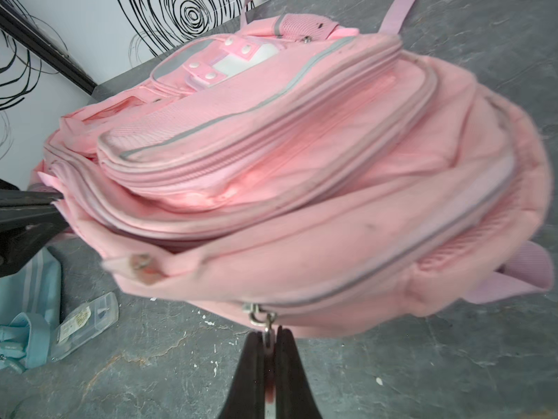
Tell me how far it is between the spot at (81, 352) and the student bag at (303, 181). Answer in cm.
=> about 40.8 centimetres
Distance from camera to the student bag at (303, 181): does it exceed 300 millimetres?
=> no
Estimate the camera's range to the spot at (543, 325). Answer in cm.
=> about 16.1 centimetres
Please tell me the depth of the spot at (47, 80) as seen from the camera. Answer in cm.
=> about 62.0 centimetres
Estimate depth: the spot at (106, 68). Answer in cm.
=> about 67.0 centimetres
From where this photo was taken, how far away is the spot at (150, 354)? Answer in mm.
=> about 272 millimetres
